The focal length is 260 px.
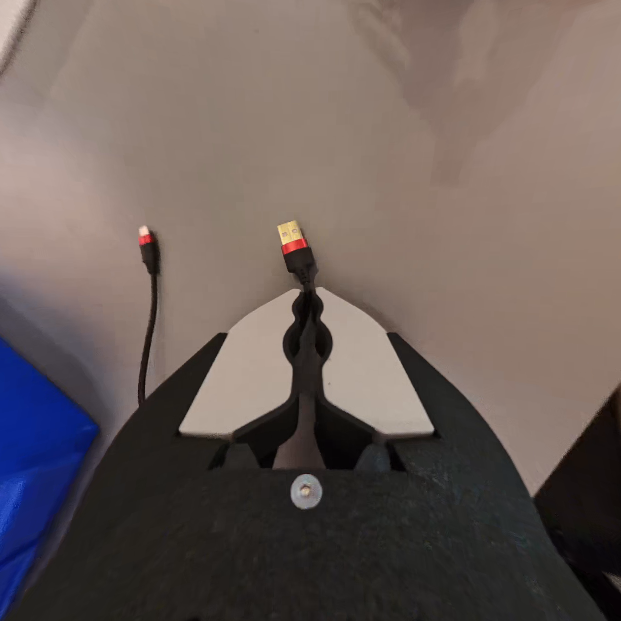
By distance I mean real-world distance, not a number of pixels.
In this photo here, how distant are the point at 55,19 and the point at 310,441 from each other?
385 mm

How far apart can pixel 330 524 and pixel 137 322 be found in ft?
0.600

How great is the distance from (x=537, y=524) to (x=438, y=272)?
107 mm

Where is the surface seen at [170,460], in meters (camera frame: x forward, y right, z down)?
(0.057, -0.031, 0.033)

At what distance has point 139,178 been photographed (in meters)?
0.185

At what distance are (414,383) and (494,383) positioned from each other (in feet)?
0.251

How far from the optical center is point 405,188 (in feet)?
0.461

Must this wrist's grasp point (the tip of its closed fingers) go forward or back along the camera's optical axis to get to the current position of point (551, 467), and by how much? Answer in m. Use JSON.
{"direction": "back", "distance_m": 0.027}

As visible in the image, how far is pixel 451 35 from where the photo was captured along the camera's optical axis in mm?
140

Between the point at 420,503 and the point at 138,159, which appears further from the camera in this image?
the point at 138,159

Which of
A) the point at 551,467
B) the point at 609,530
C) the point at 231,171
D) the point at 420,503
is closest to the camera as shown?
the point at 420,503

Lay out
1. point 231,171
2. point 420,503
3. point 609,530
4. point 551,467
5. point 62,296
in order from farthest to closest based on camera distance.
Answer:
point 609,530
point 62,296
point 231,171
point 551,467
point 420,503

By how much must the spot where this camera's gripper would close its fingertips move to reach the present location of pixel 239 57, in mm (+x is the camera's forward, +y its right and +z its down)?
(28, -46, -157)

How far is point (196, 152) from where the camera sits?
175 millimetres

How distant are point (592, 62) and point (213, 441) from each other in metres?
0.224

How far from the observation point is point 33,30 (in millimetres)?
221

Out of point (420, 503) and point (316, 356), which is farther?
point (316, 356)

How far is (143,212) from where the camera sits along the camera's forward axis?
18.2cm

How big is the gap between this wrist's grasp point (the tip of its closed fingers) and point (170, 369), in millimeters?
105

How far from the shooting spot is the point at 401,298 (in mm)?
137

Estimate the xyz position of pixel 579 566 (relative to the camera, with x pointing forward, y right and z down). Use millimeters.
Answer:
(242, 250, 238)

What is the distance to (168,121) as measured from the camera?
0.182 meters

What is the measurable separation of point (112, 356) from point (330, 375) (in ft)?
0.582

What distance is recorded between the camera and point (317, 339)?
104 millimetres

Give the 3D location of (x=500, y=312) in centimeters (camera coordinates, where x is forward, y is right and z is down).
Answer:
(12.6, 9.2, 0.1)

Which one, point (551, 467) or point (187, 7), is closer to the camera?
point (551, 467)

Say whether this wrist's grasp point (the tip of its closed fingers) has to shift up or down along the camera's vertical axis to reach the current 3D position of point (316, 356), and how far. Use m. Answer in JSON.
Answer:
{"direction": "down", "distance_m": 0.035}
